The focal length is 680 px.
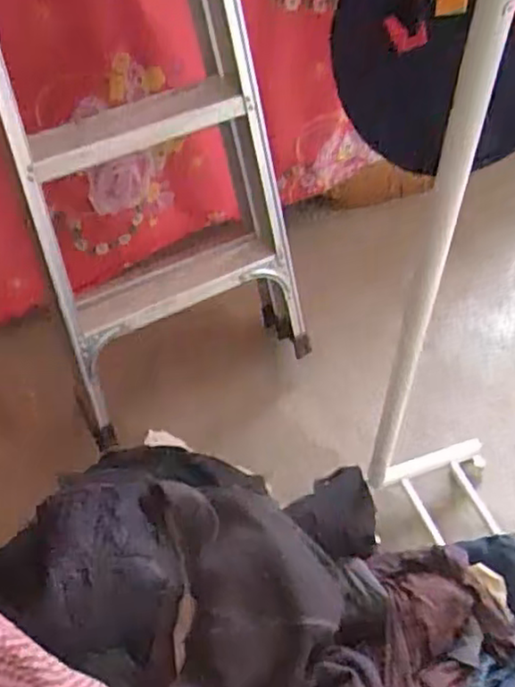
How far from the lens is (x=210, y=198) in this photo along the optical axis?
1705 millimetres

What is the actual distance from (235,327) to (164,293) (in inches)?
20.63

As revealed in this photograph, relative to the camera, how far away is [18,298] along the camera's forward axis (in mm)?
1646

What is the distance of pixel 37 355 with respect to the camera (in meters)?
1.693

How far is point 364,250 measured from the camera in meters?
2.012

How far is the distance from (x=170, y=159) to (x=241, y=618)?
1020mm

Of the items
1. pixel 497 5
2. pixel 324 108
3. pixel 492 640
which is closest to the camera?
pixel 497 5

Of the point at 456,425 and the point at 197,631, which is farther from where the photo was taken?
the point at 456,425

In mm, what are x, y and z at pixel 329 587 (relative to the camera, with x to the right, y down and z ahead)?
(113, 383, 1052)

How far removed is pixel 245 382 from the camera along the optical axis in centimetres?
184.0

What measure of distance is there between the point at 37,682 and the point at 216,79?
1.059 metres

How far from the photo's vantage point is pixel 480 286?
72.26 inches

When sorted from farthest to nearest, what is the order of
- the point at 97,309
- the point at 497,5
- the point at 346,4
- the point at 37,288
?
the point at 37,288, the point at 97,309, the point at 346,4, the point at 497,5

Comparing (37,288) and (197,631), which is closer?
(197,631)

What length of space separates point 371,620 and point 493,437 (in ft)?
2.365

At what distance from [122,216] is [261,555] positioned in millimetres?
871

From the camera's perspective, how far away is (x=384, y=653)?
1.048 meters

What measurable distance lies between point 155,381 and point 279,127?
0.777 m

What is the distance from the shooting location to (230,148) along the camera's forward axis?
61.42 inches

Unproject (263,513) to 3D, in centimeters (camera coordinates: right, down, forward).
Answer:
(1.0, 27.4, 108.5)

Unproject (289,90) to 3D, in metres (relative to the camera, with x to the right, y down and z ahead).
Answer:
(0.082, -0.653, 1.815)

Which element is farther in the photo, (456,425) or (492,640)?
(456,425)

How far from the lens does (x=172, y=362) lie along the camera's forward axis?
190.4 cm
